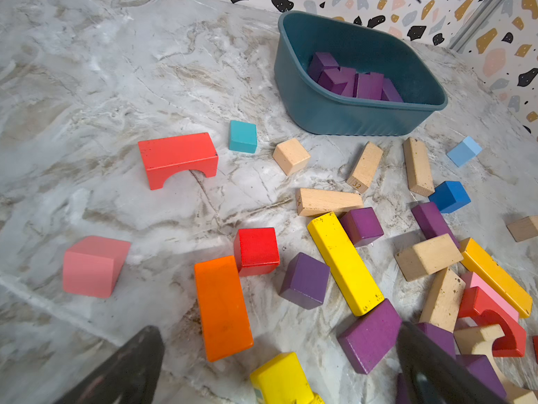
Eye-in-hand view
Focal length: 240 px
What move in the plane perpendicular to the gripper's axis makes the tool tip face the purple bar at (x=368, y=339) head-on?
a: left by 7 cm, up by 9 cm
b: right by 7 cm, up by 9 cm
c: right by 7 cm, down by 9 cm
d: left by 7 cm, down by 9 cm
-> c
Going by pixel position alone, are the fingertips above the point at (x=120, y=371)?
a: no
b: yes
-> b
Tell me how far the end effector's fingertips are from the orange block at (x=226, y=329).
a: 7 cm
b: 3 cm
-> a
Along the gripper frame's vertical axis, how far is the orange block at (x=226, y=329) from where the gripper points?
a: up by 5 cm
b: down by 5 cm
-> b
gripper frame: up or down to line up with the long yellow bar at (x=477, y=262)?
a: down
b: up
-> a
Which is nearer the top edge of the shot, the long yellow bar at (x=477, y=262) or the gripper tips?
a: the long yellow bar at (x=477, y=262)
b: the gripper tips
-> a
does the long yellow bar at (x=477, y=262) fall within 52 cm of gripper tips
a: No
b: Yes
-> b
